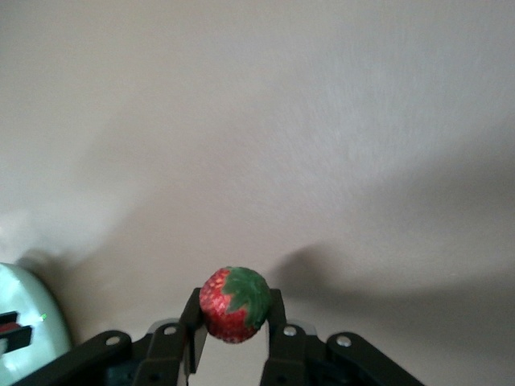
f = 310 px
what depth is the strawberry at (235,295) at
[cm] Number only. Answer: 12.7
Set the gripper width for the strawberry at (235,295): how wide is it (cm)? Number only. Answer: 3.0
